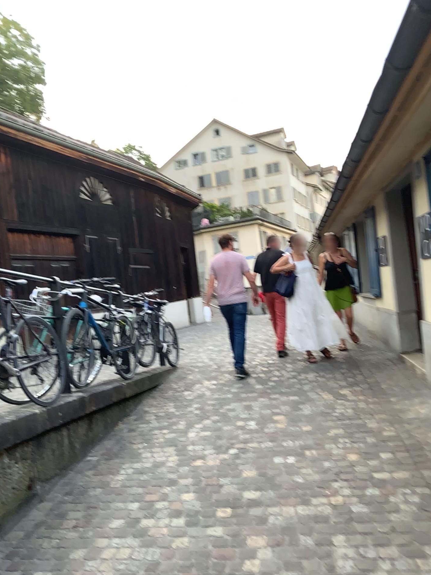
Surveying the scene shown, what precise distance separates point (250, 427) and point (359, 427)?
3.01ft

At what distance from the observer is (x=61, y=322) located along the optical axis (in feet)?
13.5

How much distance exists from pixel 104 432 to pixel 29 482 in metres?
1.23

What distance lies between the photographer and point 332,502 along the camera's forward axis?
282cm

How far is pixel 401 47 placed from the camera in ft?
8.59

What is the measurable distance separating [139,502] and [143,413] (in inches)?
73.2

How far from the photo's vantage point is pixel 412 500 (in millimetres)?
2767

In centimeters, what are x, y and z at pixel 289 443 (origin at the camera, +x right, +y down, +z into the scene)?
(57, 121, 378)

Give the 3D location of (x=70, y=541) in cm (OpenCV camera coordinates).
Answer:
(-81, 143, 275)

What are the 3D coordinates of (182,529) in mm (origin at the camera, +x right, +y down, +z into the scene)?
(-186, 1360, 2738)

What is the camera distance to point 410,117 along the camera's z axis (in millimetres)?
3392

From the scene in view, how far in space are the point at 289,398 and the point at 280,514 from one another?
88.0 inches

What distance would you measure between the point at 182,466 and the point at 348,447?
4.02ft

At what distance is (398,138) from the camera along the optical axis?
398 cm

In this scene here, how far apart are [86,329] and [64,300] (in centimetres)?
55

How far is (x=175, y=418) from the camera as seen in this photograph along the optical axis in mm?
4704

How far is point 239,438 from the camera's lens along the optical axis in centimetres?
400

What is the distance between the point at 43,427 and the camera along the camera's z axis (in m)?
3.43
